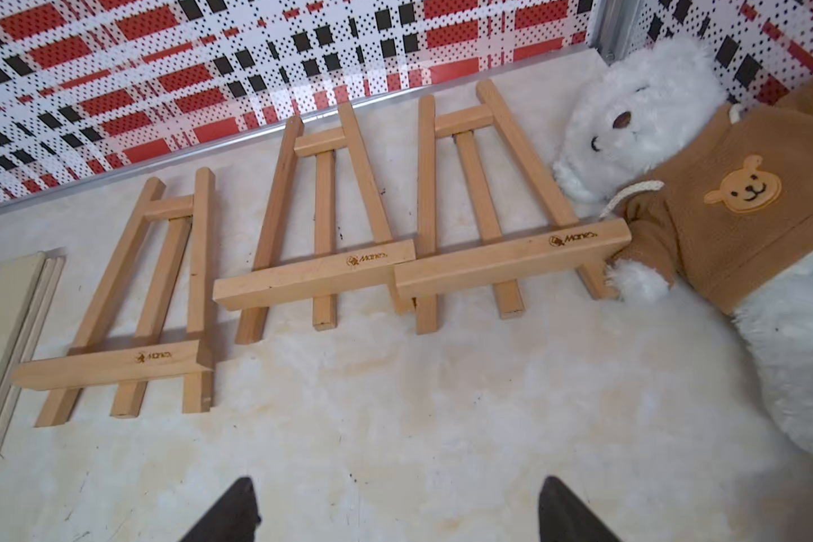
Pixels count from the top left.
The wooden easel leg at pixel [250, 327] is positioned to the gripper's left.
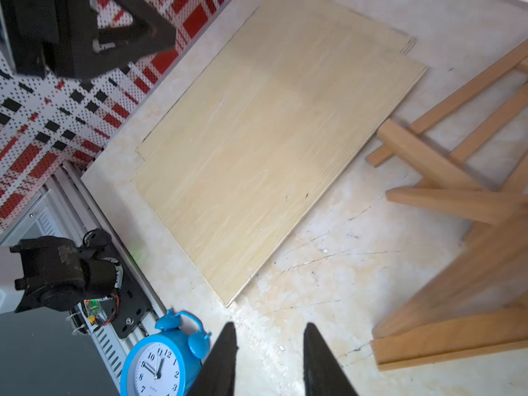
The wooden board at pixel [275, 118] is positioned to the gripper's right.
